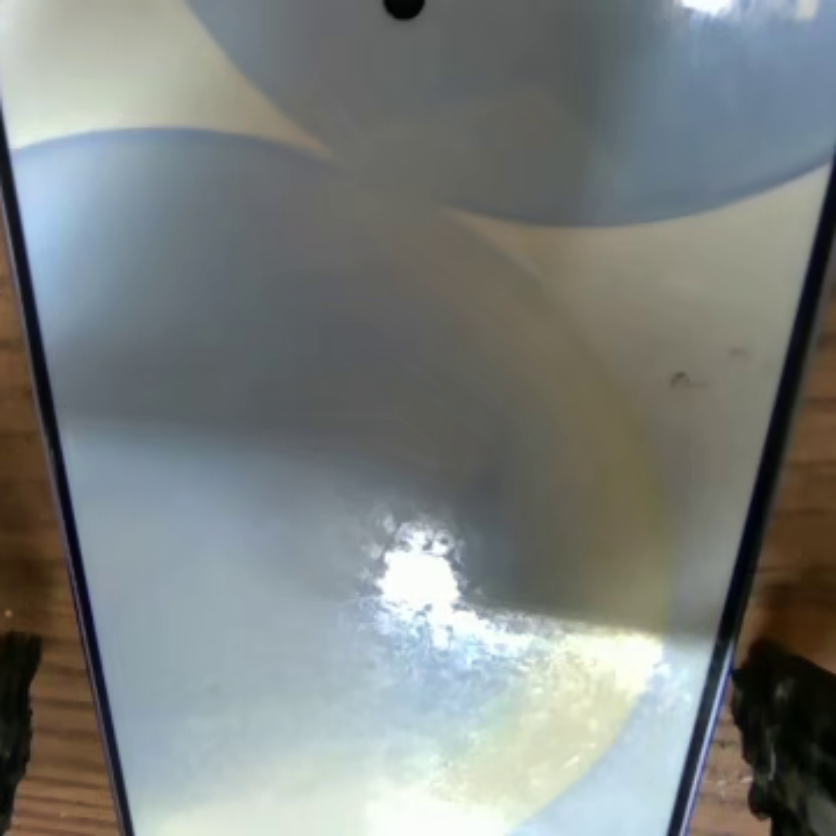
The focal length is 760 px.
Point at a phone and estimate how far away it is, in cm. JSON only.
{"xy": [421, 235], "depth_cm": 7.5}
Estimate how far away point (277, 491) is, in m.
0.088
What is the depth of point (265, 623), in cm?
9.6
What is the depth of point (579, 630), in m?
0.093
